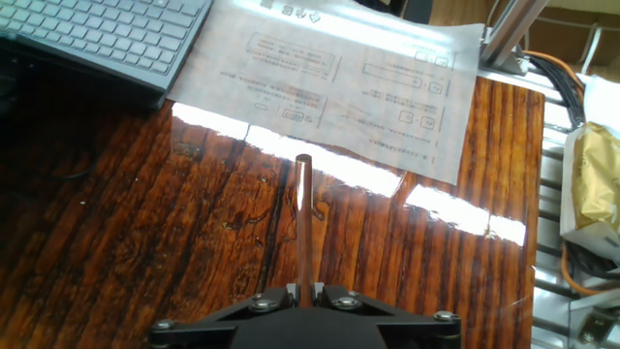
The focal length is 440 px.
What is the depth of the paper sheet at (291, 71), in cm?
53.2
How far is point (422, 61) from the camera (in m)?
0.55
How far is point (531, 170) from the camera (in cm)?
49.7
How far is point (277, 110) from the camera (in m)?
0.51
